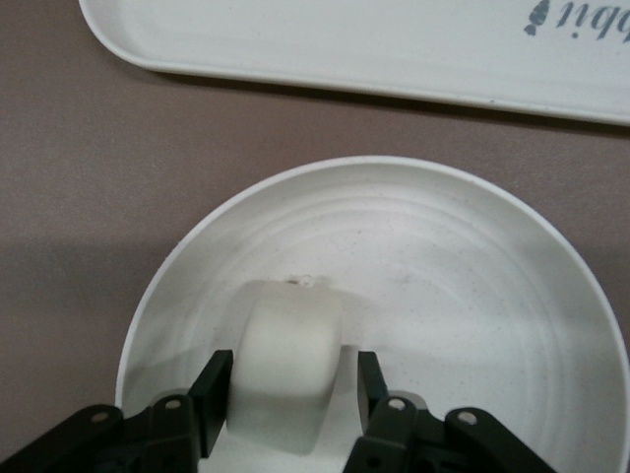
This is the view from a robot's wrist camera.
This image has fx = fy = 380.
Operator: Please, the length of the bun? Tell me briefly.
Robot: 5.8 cm or so.
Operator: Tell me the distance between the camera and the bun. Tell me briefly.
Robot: About 13.2 cm from the camera.
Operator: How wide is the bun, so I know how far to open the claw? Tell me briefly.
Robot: Close to 3.7 cm.
